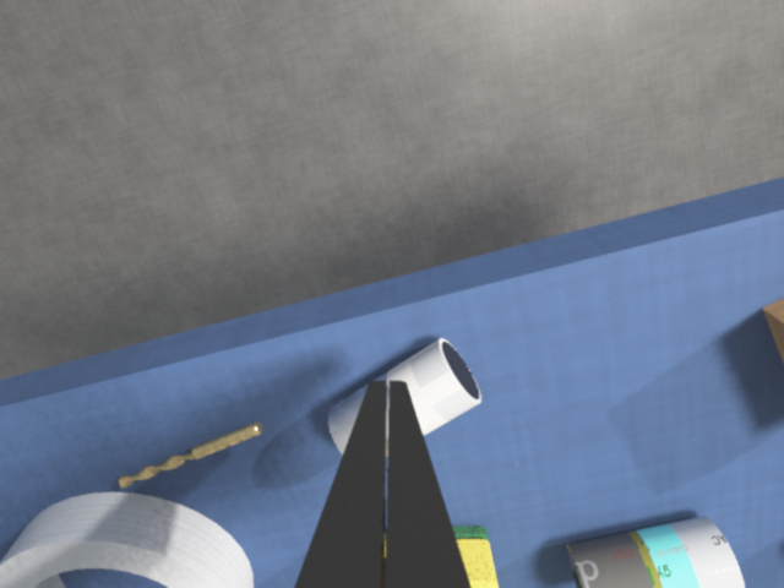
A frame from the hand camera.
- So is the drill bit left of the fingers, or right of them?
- left
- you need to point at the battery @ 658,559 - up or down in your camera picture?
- down
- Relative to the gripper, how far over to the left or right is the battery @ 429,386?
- right by 1.3 cm
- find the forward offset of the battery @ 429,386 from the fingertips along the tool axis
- 1.8 cm
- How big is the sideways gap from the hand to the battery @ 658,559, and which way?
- right by 11.1 cm
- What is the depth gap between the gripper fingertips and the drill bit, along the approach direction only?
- 3.6 cm
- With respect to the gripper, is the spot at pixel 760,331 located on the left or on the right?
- right
